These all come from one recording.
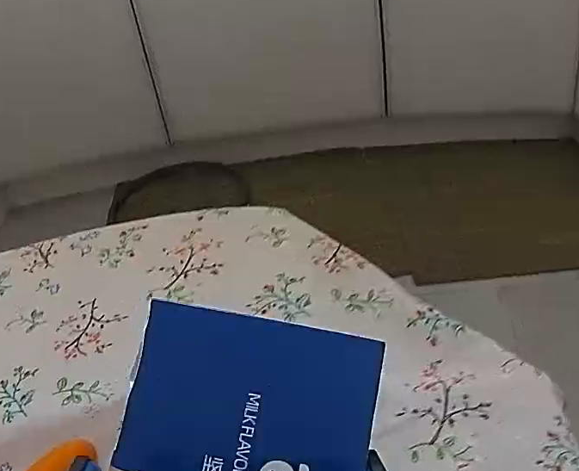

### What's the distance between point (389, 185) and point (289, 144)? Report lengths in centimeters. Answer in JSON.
{"estimate_cm": 21.0}

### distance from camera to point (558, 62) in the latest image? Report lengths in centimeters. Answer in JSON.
{"estimate_cm": 90.3}

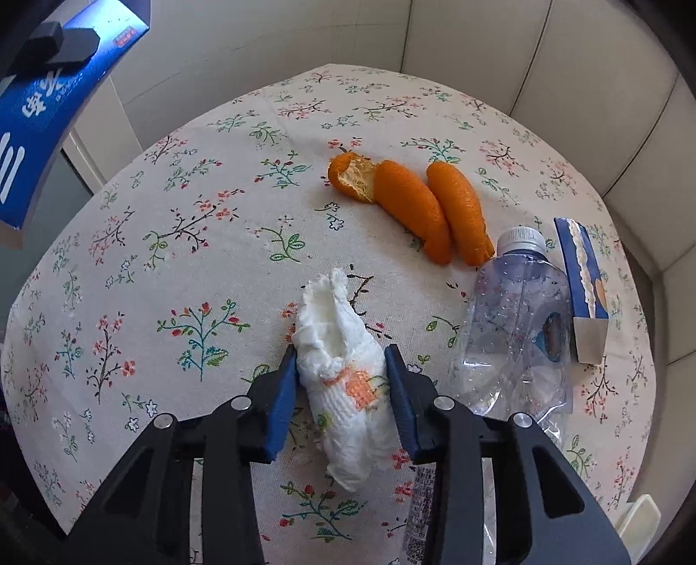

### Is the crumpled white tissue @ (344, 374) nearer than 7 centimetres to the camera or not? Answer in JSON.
{"estimate": false}

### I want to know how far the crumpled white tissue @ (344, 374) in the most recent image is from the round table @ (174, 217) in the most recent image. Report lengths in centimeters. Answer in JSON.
{"estimate_cm": 16.4}

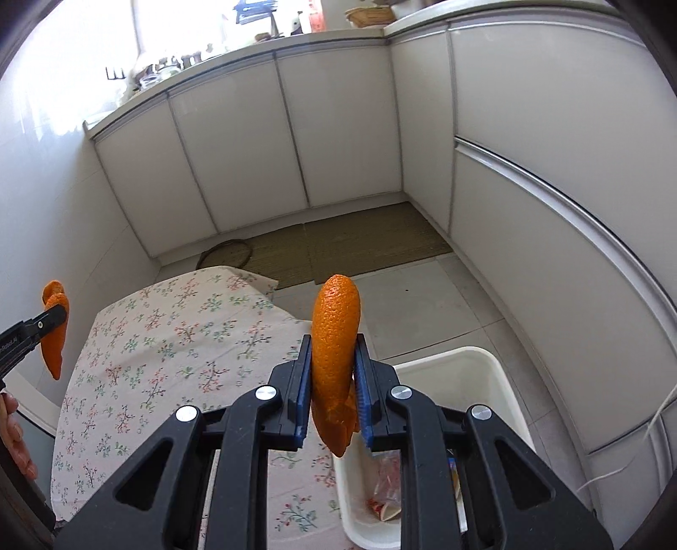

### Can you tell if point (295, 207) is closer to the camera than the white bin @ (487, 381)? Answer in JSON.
{"estimate": false}

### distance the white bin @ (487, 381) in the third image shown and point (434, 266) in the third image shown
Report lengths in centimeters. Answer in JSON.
{"estimate_cm": 55.9}

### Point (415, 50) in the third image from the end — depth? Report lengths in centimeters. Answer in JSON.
{"estimate_cm": 89.2}

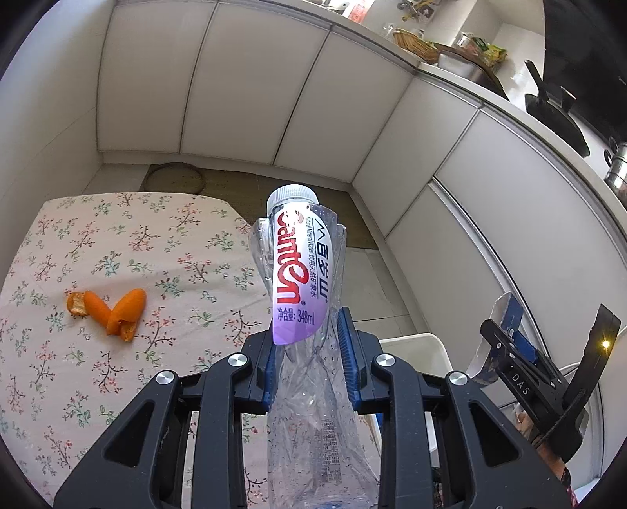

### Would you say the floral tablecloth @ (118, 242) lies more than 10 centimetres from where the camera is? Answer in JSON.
{"estimate": true}

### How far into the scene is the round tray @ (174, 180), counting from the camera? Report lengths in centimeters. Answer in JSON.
{"estimate_cm": 80.9}

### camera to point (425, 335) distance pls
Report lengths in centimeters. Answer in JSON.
{"estimate_cm": 42.4}

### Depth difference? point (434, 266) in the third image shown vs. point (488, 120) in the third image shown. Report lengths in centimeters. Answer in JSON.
{"estimate_cm": 40.3}

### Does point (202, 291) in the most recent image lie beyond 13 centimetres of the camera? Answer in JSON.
{"estimate": true}

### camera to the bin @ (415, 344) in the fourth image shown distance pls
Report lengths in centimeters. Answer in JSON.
{"estimate_cm": 43.3}

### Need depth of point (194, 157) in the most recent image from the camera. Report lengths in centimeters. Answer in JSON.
{"estimate_cm": 85.2}

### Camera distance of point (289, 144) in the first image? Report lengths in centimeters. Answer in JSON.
{"estimate_cm": 101.7}

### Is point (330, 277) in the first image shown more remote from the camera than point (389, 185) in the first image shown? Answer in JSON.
{"estimate": false}

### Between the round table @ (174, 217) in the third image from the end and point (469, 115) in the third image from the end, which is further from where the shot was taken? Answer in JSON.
{"estimate": "point (469, 115) in the third image from the end"}

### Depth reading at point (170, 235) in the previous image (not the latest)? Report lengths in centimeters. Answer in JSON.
{"estimate_cm": 98.0}

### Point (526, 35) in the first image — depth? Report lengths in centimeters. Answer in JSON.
{"estimate_cm": 87.2}

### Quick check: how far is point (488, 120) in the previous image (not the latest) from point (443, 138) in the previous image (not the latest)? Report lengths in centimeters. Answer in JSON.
{"estimate_cm": 21.2}

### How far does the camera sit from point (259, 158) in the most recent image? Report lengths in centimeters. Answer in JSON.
{"estimate_cm": 93.4}

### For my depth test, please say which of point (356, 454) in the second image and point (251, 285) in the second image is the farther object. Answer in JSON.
{"estimate": "point (251, 285) in the second image"}

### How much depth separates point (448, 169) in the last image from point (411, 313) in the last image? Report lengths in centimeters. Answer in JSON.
{"estimate_cm": 16.9}

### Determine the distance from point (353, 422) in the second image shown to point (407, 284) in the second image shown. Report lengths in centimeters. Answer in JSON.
{"estimate_cm": 8.3}

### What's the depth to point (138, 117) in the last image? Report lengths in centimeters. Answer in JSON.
{"estimate_cm": 60.9}

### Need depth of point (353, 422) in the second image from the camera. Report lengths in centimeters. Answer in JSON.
{"estimate_cm": 9.2}

